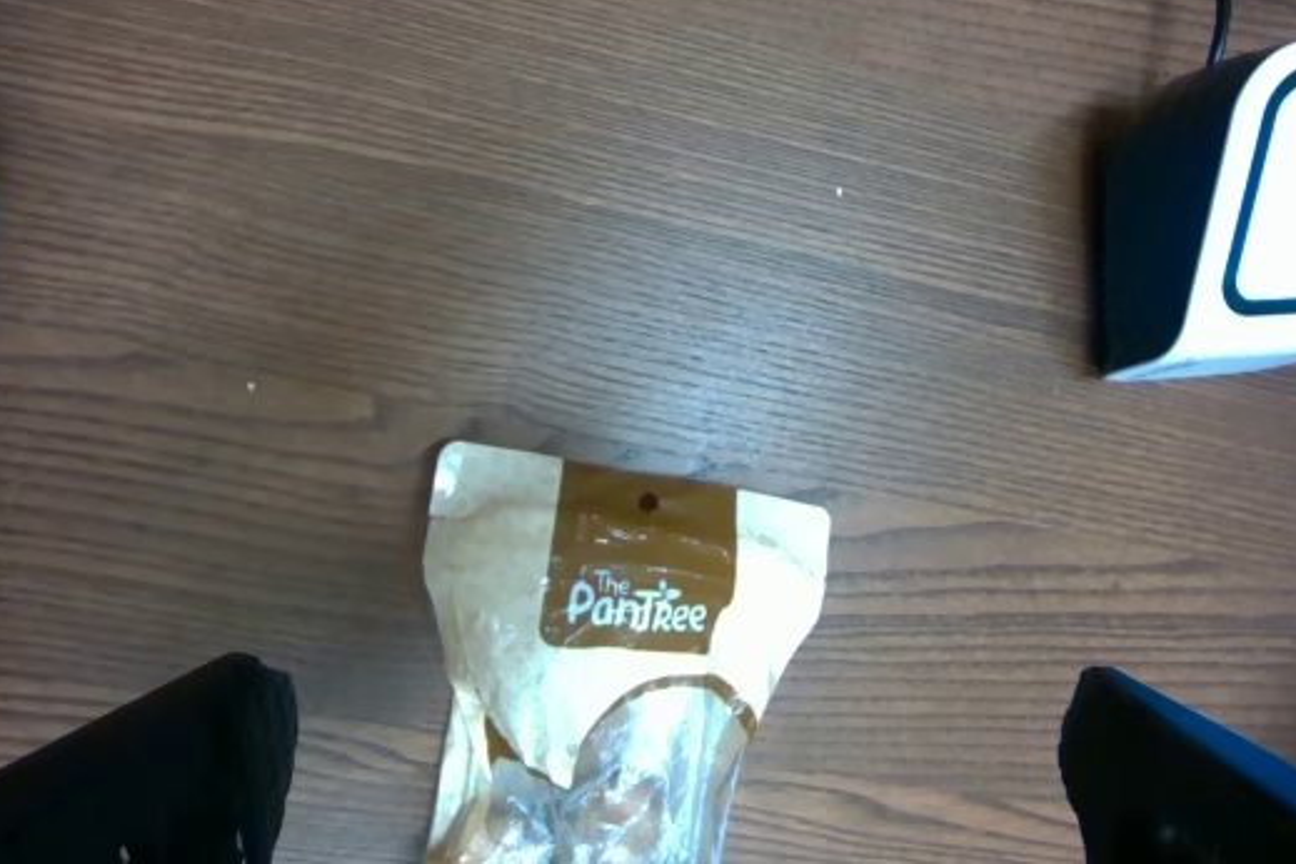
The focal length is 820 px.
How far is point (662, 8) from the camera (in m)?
0.318
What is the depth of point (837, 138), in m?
0.332
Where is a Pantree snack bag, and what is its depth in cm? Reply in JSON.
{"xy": [625, 585], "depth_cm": 28.5}
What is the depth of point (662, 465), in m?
0.322
